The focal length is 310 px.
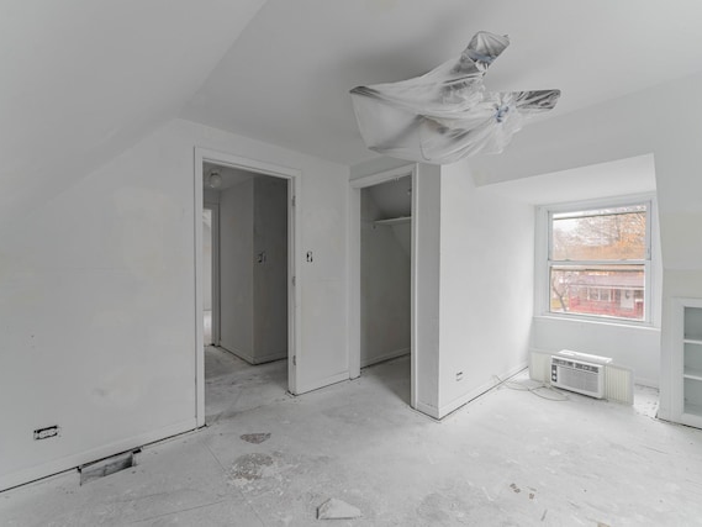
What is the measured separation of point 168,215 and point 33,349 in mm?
1052

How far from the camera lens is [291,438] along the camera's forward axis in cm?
216

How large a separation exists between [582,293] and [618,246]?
23.4 inches

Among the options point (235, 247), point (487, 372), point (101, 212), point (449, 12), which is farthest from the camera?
point (235, 247)

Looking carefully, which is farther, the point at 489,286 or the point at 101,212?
the point at 489,286

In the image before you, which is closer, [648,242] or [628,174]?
[628,174]

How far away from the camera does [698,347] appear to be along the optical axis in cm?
260

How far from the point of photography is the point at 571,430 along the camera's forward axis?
2.35 meters

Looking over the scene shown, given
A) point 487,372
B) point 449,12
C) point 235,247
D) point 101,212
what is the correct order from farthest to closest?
point 235,247 → point 487,372 → point 101,212 → point 449,12

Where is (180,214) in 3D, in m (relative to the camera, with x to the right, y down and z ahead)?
(-1.21, -0.35, 2.18)

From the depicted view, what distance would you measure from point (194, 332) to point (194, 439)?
2.36 ft

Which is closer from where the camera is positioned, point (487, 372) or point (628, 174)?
point (628, 174)

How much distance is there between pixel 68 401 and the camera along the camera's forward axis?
1780mm

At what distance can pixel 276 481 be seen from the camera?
1735 mm

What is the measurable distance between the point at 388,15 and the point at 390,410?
8.51ft

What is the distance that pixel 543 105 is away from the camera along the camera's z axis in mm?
1631

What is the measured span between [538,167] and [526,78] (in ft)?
3.02

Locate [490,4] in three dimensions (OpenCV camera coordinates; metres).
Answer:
(0.53, -1.00, 1.24)

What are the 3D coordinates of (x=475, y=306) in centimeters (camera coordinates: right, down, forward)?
(111, 39, 287)

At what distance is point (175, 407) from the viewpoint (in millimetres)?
2164

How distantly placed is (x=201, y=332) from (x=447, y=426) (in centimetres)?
195

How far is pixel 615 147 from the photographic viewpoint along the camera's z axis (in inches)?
83.9

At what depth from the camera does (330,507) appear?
156 cm
